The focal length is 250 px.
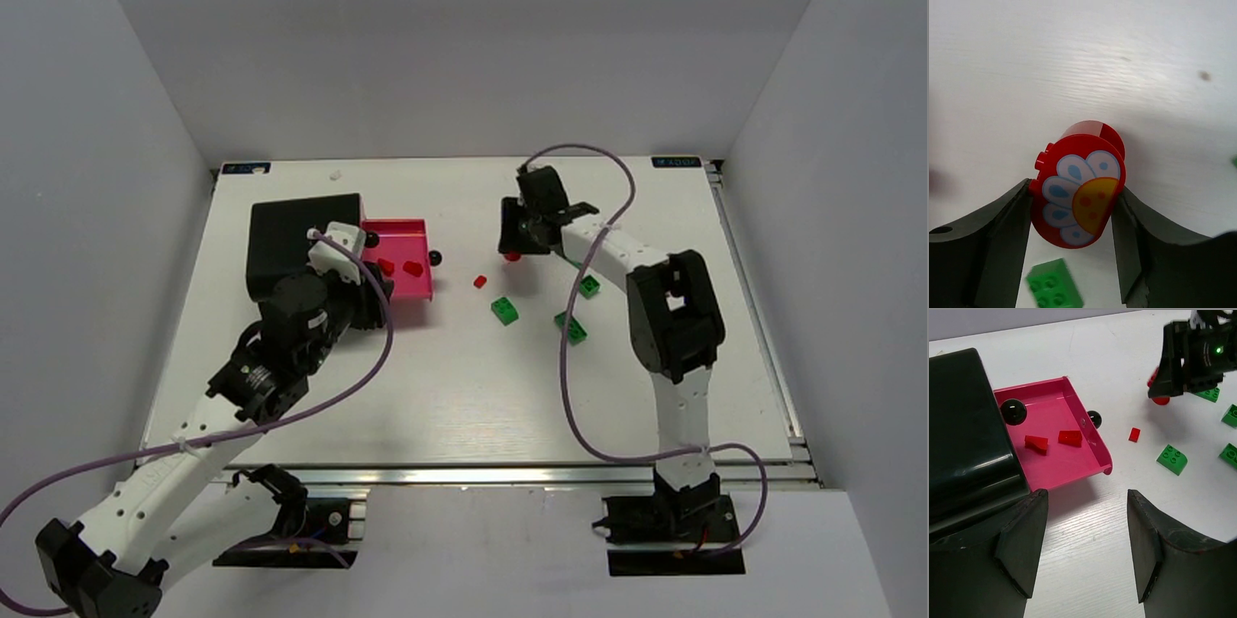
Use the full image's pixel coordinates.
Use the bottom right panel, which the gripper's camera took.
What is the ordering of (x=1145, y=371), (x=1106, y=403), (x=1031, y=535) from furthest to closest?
(x=1145, y=371) > (x=1106, y=403) > (x=1031, y=535)

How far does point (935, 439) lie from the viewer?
23.8 cm

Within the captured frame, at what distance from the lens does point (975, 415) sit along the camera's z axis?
0.827ft

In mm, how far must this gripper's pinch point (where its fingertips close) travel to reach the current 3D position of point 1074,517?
259

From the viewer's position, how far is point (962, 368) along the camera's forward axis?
0.278 meters

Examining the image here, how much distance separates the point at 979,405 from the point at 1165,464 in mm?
314

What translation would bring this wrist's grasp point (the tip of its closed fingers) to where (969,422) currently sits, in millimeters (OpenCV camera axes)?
(-111, -58, 99)

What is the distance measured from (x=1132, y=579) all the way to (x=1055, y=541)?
126mm

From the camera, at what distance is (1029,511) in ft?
0.363

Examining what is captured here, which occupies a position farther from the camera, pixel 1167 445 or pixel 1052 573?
pixel 1167 445

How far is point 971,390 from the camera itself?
0.265 meters

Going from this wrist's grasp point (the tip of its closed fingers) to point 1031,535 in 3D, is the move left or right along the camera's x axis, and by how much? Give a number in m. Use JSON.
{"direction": "left", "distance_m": 0.025}

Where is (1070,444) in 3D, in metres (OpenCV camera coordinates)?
(-0.019, -0.028, 0.377)

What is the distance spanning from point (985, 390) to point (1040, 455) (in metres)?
0.125

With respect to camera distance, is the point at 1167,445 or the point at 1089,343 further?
the point at 1089,343

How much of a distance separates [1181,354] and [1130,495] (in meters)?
0.305

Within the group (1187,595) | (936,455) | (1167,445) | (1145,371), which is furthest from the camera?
(1145,371)

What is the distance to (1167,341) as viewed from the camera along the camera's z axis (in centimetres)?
35.3

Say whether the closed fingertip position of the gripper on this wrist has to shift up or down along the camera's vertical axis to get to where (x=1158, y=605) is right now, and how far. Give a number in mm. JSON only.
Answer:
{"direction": "down", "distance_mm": 24}

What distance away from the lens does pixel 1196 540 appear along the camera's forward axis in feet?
0.237

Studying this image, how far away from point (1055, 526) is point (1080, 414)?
17.6 cm

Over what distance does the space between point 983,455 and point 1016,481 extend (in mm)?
38

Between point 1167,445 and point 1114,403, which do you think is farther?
point 1114,403

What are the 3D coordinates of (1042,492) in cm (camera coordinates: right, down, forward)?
(-2.2, 1.5, 14.0)

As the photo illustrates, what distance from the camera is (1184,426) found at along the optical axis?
0.483m

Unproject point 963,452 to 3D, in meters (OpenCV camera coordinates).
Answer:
(-0.109, -0.011, 0.234)

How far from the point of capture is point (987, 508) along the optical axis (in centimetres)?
24.3
